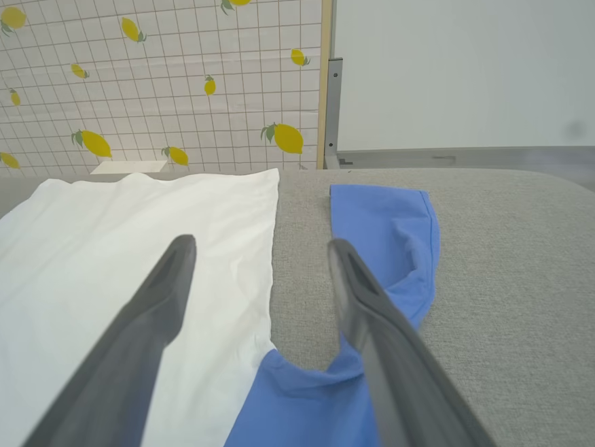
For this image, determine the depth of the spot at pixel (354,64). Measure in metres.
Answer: 0.985 m.
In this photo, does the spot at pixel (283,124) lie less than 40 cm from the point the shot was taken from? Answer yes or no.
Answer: No.
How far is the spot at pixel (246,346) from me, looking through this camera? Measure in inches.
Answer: 9.6 in.
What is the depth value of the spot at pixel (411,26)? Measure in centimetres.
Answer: 92.9 cm.
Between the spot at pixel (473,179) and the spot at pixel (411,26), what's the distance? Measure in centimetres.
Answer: 67.1 cm.
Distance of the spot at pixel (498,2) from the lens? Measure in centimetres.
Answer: 89.9 cm.
